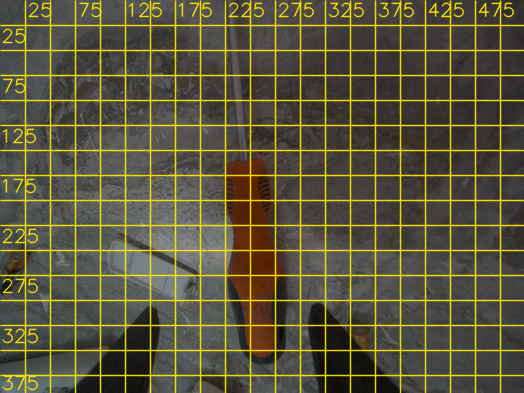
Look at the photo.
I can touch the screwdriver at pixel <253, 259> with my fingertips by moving 1.2 centimeters right, 1.4 centimeters up and 1.9 centimeters forward.
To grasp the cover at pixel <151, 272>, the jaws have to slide left.
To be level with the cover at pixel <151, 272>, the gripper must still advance 4.8 centimeters.
